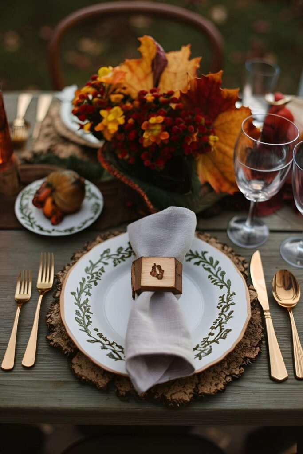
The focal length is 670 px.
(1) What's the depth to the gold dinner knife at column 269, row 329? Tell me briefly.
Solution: Roughly 92.1cm.
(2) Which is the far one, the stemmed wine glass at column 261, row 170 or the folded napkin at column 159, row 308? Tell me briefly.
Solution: That would be the stemmed wine glass.
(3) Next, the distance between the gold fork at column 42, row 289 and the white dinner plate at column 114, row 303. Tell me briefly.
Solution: They're about 11.2cm apart.
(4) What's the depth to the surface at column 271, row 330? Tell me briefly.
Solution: About 92.1cm from the camera.
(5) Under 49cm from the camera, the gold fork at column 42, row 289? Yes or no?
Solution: no
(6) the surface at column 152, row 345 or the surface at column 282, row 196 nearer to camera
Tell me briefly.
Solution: The closer one is the surface at column 152, row 345.
